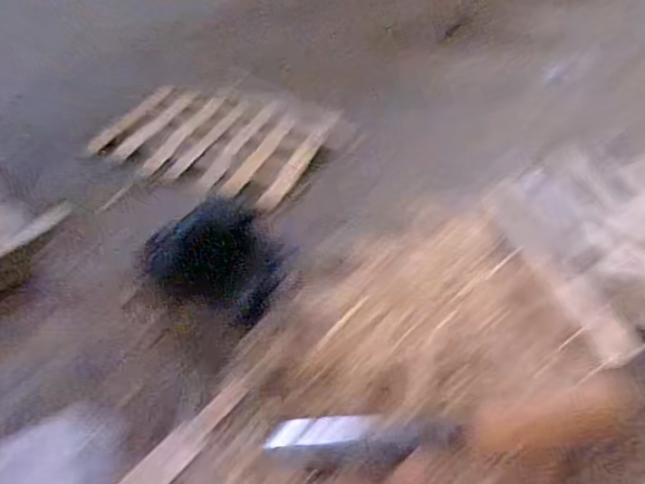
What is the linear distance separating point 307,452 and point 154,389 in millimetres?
186

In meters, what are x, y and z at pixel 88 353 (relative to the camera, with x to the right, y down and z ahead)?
(-0.252, 0.120, 0.563)

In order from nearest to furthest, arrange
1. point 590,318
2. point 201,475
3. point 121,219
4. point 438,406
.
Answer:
point 201,475
point 438,406
point 590,318
point 121,219

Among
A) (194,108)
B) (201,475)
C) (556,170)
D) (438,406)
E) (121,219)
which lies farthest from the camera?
(194,108)

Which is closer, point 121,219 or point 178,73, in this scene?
point 121,219

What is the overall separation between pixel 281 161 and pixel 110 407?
44.8 centimetres

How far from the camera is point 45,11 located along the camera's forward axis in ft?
2.912

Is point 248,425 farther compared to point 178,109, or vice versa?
point 178,109

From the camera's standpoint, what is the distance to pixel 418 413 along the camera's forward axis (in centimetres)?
50.0

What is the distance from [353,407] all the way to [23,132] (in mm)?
676

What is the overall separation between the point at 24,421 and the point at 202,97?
67.3 cm

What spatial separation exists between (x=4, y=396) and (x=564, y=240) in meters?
0.696

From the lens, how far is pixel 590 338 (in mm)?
557

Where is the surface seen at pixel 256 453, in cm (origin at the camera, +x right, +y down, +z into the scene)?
(-6.1, 19.6, 48.4)

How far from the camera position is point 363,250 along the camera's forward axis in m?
0.686

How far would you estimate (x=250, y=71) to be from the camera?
1.048 metres

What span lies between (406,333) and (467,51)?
35.59 inches

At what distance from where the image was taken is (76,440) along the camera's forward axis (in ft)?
1.657

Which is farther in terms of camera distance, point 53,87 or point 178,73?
point 178,73

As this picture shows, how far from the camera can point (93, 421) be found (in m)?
0.522

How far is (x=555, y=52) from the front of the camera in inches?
50.01

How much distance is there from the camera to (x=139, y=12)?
3.284 feet

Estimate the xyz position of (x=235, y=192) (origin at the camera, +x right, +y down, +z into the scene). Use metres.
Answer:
(-0.130, -0.073, 0.780)
